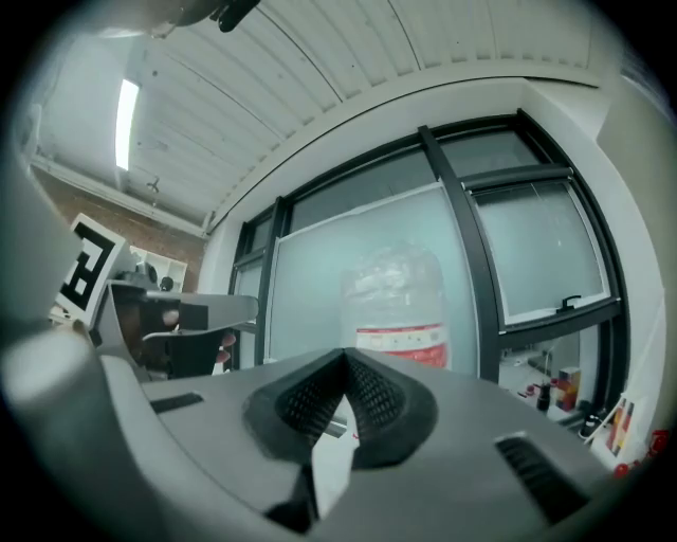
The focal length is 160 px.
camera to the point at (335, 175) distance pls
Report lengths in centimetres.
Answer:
139.4 centimetres
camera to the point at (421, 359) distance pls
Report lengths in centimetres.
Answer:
25.1 centimetres
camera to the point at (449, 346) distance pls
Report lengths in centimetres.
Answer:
28.3 centimetres
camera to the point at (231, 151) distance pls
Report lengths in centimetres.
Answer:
129.9 centimetres
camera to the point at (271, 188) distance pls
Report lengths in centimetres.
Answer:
158.4 centimetres
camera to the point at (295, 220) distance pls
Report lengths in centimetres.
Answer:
164.8 centimetres
